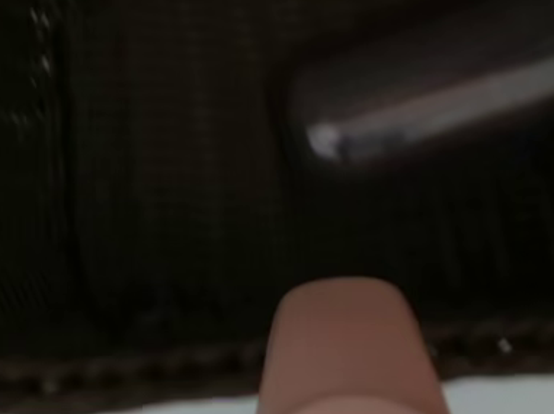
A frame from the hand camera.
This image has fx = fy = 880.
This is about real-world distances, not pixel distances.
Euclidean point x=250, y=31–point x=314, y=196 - 0.07 m
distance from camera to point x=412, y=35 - 0.28 m
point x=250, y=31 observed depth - 0.35 m
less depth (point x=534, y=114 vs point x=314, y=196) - point x=534, y=114
